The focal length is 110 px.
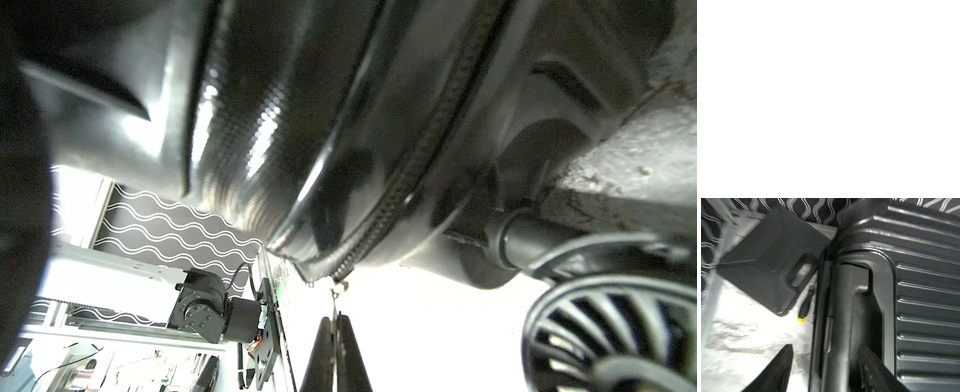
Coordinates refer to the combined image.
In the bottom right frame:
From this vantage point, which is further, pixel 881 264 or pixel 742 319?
pixel 742 319

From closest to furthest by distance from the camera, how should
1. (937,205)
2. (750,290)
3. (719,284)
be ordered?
1. (750,290)
2. (719,284)
3. (937,205)

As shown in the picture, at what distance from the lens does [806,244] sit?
0.892 feet

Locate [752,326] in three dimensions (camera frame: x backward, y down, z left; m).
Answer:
(-0.276, 0.076, 0.202)

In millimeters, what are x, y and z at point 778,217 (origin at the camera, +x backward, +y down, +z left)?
(-271, -188, 136)

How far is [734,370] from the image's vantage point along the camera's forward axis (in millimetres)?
253

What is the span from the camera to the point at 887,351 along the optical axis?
0.121 meters

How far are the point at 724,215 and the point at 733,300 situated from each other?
0.273 meters

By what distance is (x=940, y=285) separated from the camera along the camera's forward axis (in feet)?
0.477

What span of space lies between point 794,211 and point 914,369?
46.1cm

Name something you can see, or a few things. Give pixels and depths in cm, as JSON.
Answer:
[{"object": "tabletop", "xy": [740, 318], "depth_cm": 27.4}]

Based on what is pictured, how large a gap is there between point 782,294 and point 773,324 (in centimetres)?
9.8

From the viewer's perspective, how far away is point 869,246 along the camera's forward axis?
0.443 feet

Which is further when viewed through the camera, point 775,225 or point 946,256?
point 775,225

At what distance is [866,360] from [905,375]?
0.240 ft

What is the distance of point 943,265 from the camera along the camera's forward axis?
14.9 centimetres

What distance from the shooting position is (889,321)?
4.99 inches

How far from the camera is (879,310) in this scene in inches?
5.10
